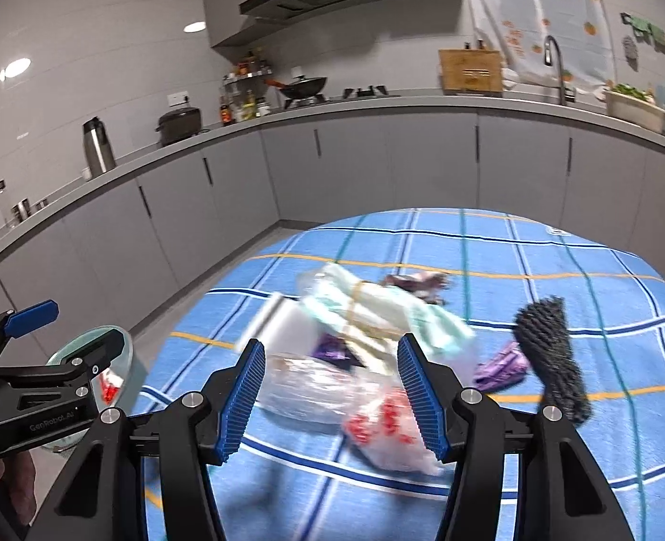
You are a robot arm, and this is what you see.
> Does the purple wrapper near (x=503, y=368) fall at a range of less than 8.5 centimetres from the camera?
No.
> Could you check if the spot at pixel (x=457, y=270) is closer to the camera than 20 centimetres?
No.
> How far is the spot at pixel (x=457, y=270) to the purple wrapper near (x=503, y=368)? Write numbers in words.
Sixteen centimetres.
> Distance of the spot at pixel (x=501, y=294) from the lens? Write numbers in words.
Twenty-seven centimetres.
> Report the point-to-point distance between the spot at pixel (x=501, y=294) and the spot at pixel (x=160, y=243). Write numbers in words.
One hundred forty-one centimetres.
> how far away is the spot at pixel (x=562, y=317) from the camera in this shot
Write numbers in words.
Nineteen centimetres.
> Compare the spot at pixel (x=160, y=243) with the spot at pixel (x=496, y=293): which one is closer to the camera?
The spot at pixel (x=496, y=293).
> The spot at pixel (x=242, y=164) is how far from the camera? Write numbers in words.
One hundred fifty-eight centimetres.
